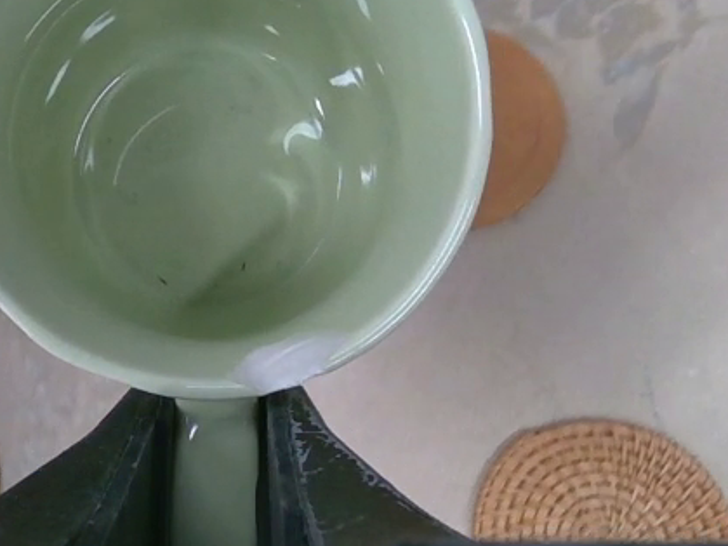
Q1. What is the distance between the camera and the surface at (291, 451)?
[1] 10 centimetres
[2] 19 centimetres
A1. 1

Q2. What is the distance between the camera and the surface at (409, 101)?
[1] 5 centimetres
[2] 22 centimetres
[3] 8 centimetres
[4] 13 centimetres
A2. 4

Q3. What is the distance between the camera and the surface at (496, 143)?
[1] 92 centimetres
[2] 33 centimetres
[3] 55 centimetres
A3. 2

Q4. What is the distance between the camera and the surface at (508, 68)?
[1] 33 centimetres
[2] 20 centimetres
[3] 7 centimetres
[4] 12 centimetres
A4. 1

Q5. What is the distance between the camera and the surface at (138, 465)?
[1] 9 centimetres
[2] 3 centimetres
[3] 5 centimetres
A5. 1

